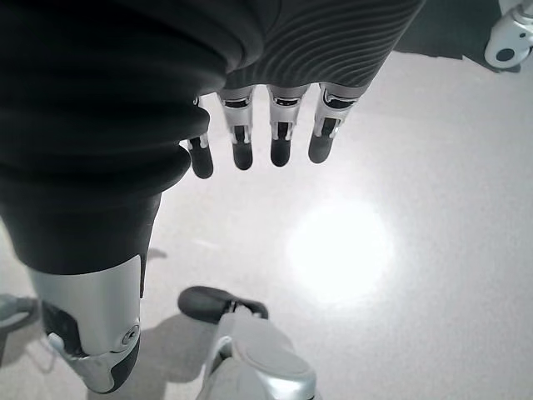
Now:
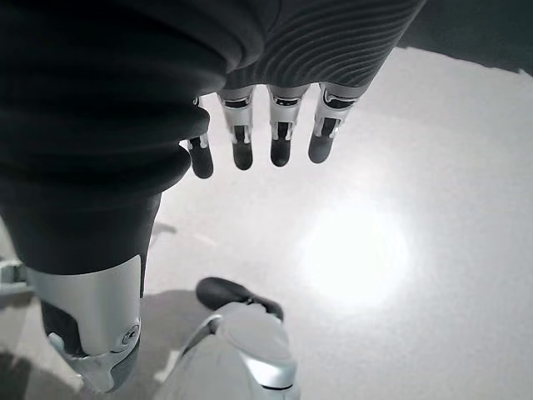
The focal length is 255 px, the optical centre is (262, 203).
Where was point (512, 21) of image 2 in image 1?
[446, 16]
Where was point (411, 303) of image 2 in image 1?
[389, 286]
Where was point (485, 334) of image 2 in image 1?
[462, 306]
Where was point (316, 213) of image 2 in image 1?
[289, 211]
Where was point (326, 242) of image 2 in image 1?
[302, 237]
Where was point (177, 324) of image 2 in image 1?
[163, 340]
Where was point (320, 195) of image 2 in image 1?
[291, 193]
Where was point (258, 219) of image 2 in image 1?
[234, 224]
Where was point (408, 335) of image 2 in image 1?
[390, 317]
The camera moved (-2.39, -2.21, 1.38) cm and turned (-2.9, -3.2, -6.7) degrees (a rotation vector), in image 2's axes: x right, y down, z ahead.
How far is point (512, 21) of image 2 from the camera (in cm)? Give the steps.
Match in image 1: (446, 16)
Lens distortion: too large to triangulate
Estimated depth ≈ 54.7 cm
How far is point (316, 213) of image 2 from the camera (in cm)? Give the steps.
Match in image 1: (289, 211)
Lens distortion: small
With the camera's turn undone = (289, 211) rotated by (2.9, 3.2, 6.7) degrees = (303, 202)
Shift in x = 303 - 316 = -13 px
Pixels from centre = 303 - 262 = 41 px
Depth = (focal length * move right - pixels from centre * move ahead) / shift = (255 * (-2.39) - 41 * 1.38) / (-13) = (-609.45 - 56.58) / (-13) = -666.03 / (-13) = 51.2 cm
